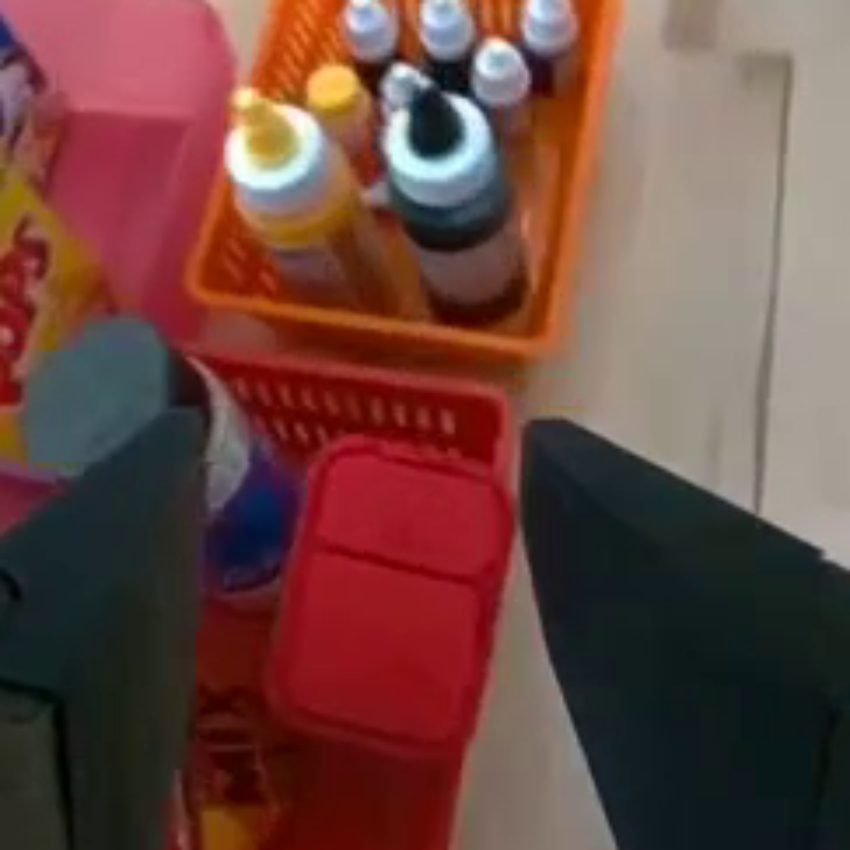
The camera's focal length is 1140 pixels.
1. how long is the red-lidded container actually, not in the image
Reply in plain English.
Around 0.067 m long.
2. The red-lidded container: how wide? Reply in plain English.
Just about 0.047 m.
